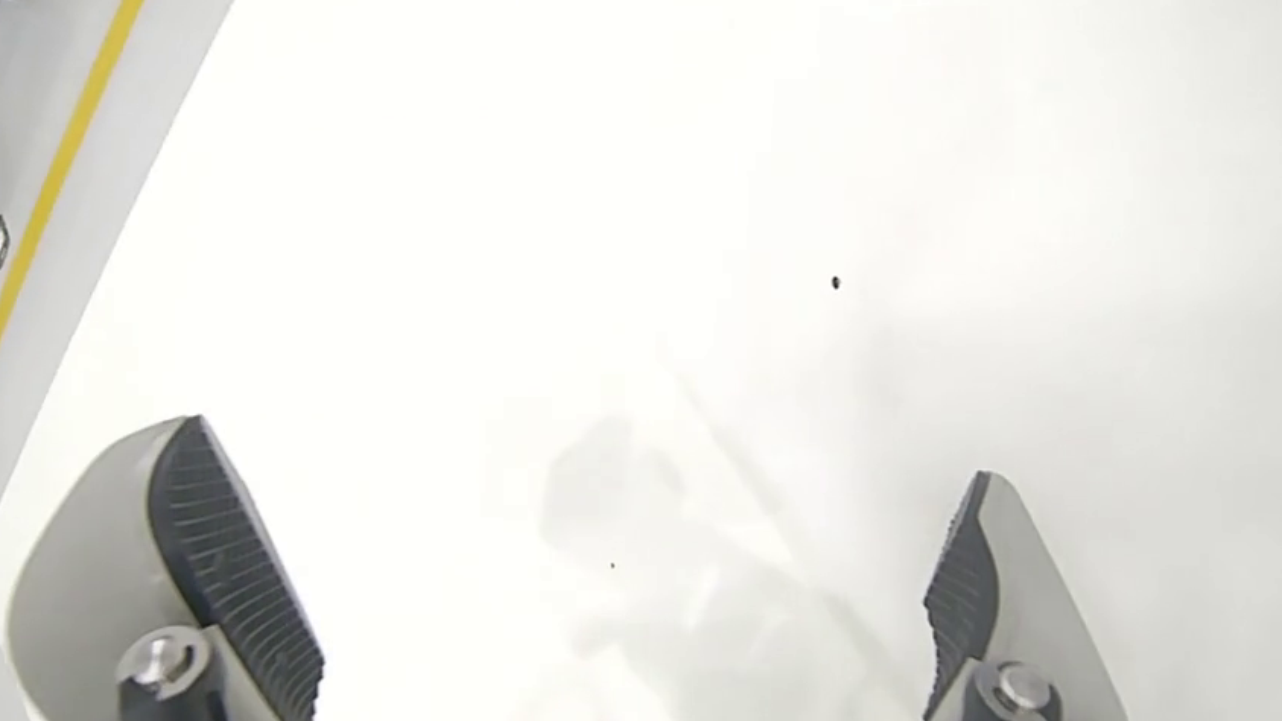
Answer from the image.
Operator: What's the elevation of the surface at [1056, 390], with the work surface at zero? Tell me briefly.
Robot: Its height is 0.0 in.
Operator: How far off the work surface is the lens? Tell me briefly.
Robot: It's 5.9 in up.
